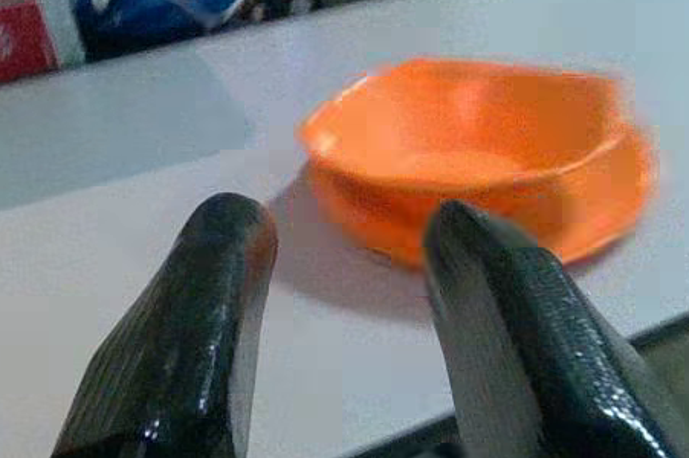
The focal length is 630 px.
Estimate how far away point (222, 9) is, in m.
0.947
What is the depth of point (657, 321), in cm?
28.1
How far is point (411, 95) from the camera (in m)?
0.439
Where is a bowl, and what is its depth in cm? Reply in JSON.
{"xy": [448, 127], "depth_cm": 42.9}
